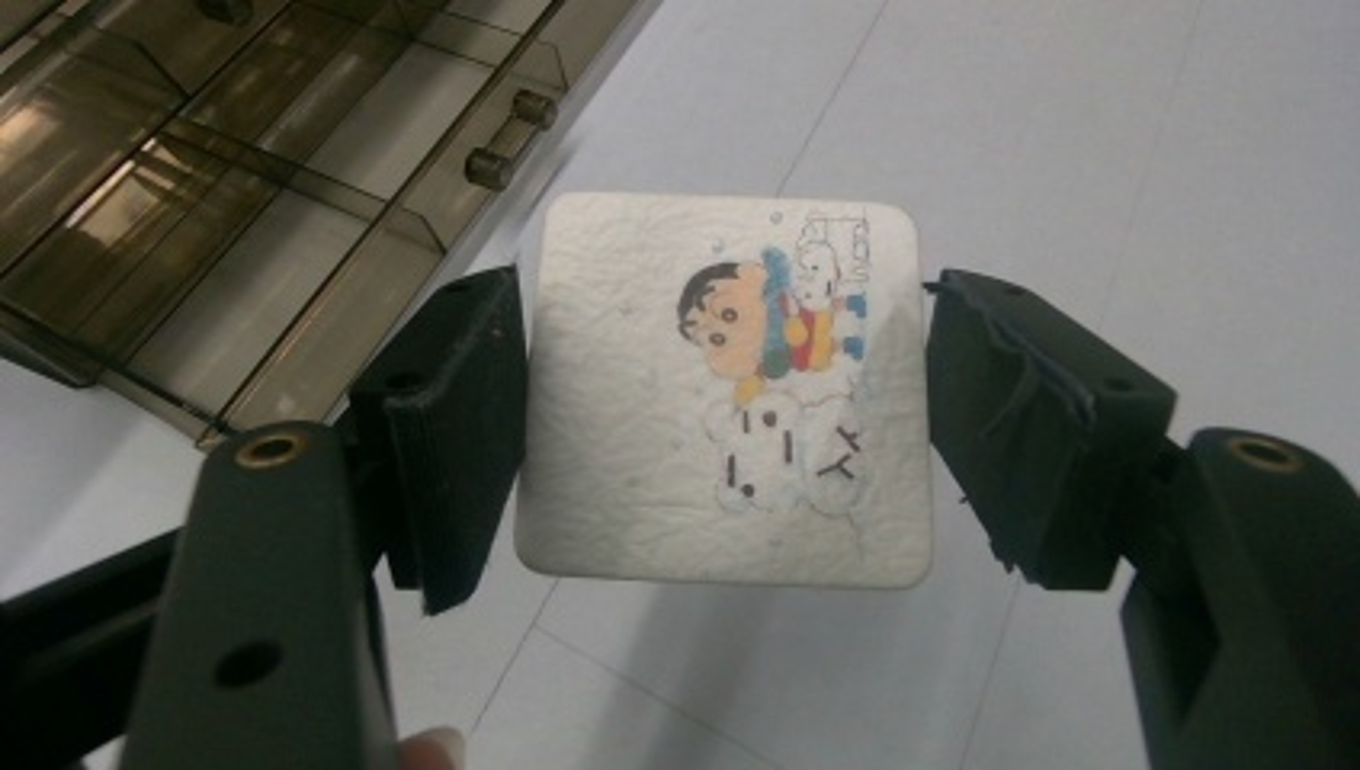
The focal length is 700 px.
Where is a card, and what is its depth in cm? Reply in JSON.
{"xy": [729, 457], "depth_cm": 9.4}
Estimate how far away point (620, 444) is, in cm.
9.5
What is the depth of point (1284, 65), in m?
0.20
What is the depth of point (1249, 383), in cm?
16.5
